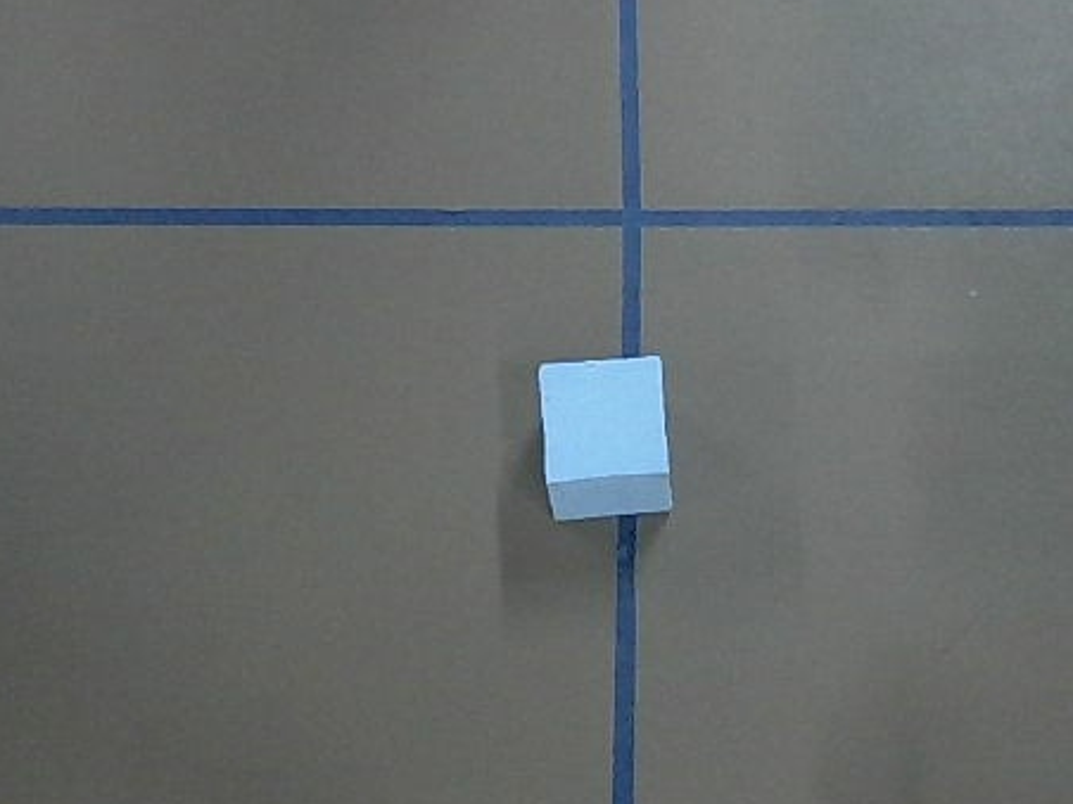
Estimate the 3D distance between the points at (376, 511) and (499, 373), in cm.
9.5
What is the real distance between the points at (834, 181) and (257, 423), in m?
0.333
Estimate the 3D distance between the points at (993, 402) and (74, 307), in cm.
48.7
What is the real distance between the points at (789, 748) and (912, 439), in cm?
17.3
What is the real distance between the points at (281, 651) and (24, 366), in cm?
20.8
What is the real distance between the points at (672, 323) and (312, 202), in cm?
20.8
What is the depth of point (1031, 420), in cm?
86.2
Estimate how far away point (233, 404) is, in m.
0.860
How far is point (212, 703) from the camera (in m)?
0.801
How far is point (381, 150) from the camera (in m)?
0.913
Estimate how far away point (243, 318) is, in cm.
88.0
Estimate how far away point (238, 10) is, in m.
0.940
